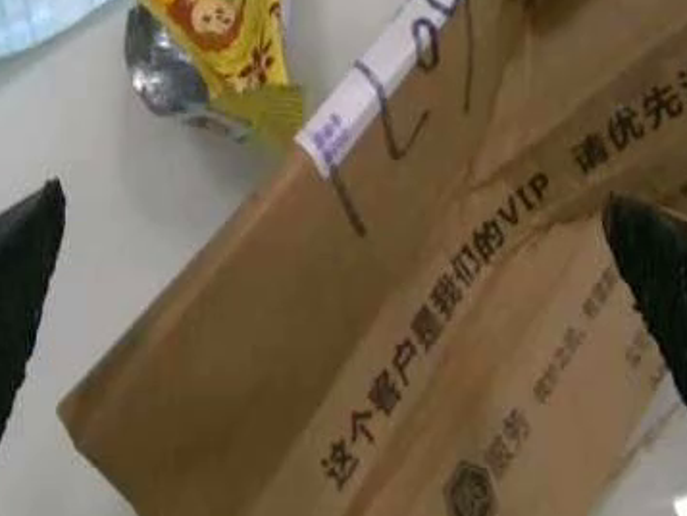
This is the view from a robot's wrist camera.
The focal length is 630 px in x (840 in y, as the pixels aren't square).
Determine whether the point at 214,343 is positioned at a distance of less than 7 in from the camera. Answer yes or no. Yes.
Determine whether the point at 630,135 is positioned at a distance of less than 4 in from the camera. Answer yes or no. No.
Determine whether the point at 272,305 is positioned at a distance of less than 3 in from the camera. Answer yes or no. No.
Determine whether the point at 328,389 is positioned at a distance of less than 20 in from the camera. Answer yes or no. Yes.
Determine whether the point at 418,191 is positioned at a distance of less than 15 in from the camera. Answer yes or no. Yes.
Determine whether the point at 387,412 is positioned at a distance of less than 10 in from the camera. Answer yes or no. Yes.
